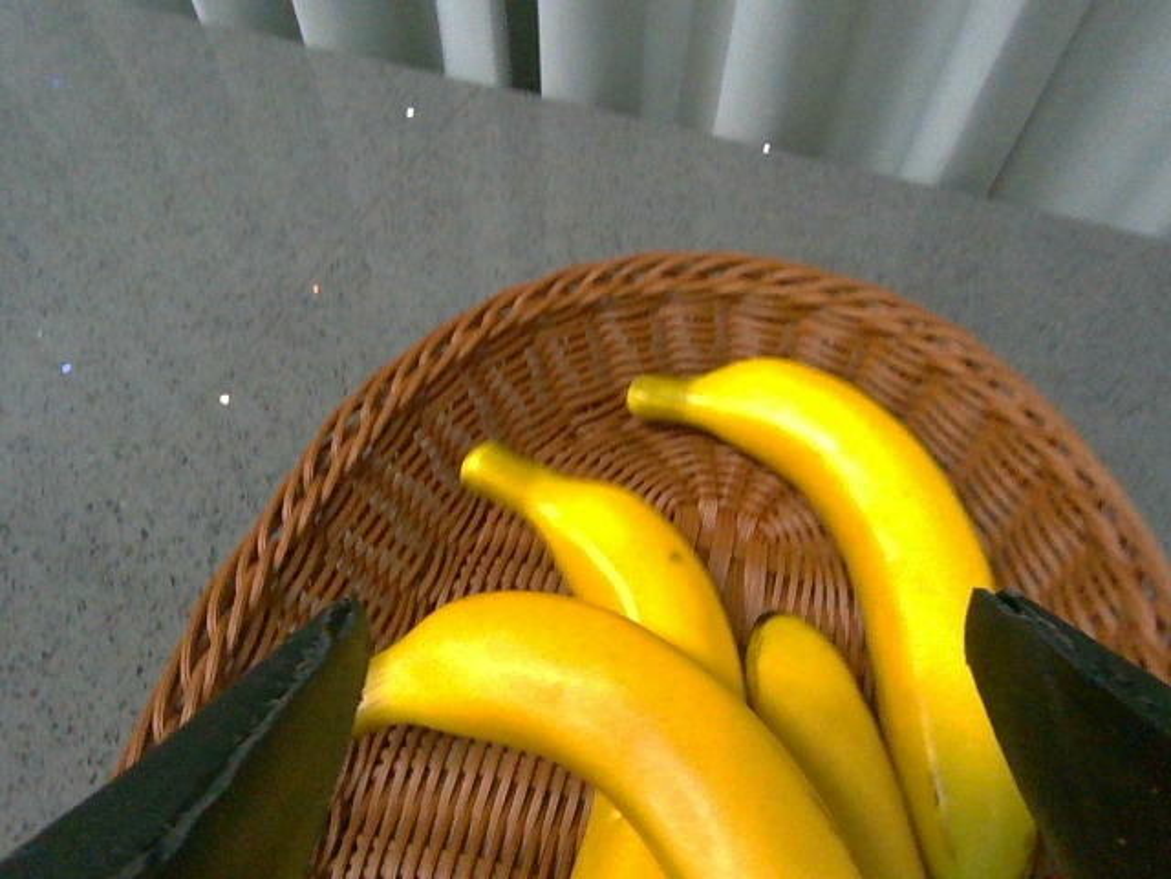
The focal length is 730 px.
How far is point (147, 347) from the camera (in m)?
0.327
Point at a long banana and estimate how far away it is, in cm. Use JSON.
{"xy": [624, 559], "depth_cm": 20.8}
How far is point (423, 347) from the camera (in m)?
0.245
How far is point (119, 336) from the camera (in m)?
0.330
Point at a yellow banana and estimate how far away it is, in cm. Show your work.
Pixel: (538, 672)
Edges: (405, 637), (837, 833)
Size in pixels = √((837 - 405)² + (833 - 637)²) = 474 px
Physical size ≈ 10.5 cm
Distance from the camera = focal length × physical size / size in pixels = 730 × 10.5 / 474 = 16.2 cm
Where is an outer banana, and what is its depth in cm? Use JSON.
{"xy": [802, 691], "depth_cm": 20.6}
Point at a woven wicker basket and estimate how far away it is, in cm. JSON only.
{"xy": [372, 520], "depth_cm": 23.4}
